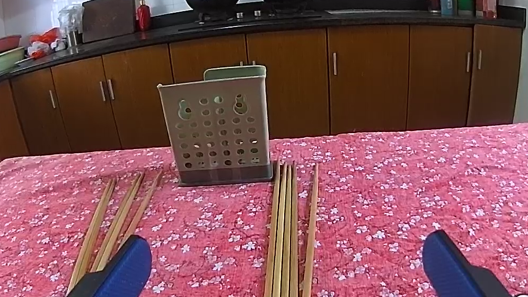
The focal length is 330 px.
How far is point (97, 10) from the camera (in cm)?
168.7
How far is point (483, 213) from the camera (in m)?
0.30
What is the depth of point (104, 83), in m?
1.41
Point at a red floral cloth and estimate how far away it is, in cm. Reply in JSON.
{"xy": [474, 195], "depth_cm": 34.0}
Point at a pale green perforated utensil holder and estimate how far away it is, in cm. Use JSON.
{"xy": [218, 134], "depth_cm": 37.9}
